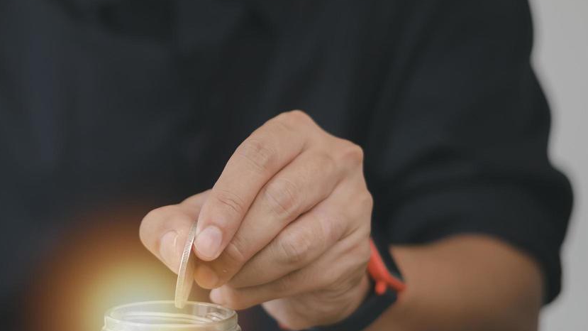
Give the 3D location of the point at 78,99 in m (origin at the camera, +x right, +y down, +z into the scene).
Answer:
(-0.28, -0.08, 1.28)

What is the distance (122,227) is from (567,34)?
1802mm

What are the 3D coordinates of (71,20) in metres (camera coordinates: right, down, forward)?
(-0.29, -0.19, 1.29)

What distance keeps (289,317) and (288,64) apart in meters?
0.52

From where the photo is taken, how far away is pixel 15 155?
1.28 metres

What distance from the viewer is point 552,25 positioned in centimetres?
277

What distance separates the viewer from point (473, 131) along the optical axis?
4.07 ft

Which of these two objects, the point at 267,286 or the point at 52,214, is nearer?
the point at 267,286

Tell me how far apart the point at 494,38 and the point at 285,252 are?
703 millimetres

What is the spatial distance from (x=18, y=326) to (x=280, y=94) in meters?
0.47

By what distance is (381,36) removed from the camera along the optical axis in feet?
4.42

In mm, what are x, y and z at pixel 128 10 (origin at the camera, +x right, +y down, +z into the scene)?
(-213, -199, 1293)

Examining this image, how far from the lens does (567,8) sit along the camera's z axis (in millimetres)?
2766

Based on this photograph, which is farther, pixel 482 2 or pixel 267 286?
pixel 482 2

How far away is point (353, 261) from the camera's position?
2.52ft

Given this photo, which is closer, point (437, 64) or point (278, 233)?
point (278, 233)

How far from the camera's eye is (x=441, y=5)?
135 cm

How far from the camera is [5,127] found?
1.28m

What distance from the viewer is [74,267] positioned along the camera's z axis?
1296mm

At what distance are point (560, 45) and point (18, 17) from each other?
182cm

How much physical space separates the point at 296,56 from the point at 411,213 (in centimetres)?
26
